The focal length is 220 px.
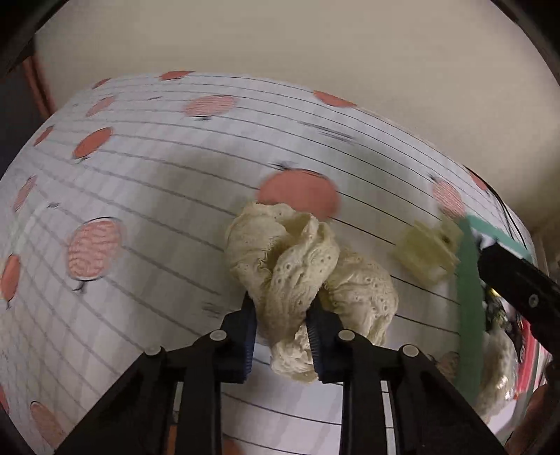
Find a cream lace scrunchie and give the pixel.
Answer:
(301, 259)

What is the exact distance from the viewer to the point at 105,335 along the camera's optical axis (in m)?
0.107

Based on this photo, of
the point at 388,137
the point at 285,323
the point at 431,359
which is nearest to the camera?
the point at 285,323

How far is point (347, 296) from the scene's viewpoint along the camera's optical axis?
107 mm

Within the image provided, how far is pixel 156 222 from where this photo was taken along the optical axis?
0.497 feet

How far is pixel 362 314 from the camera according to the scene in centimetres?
10.3

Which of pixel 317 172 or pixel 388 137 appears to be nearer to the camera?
pixel 317 172

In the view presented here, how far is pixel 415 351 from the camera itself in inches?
2.49

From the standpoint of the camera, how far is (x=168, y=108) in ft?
0.737

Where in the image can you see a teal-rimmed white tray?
[469, 315]

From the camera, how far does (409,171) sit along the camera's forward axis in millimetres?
216

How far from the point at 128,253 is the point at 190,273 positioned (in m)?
0.058

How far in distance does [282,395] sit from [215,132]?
0.798 feet

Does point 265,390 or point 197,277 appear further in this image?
point 197,277

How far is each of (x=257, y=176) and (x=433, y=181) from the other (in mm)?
221

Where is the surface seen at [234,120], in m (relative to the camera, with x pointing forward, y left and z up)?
(0.216, 0.051, 0.138)

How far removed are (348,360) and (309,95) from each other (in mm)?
324

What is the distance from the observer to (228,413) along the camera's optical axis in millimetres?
100

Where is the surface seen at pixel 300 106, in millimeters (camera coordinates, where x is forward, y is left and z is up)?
(245, -29, 178)
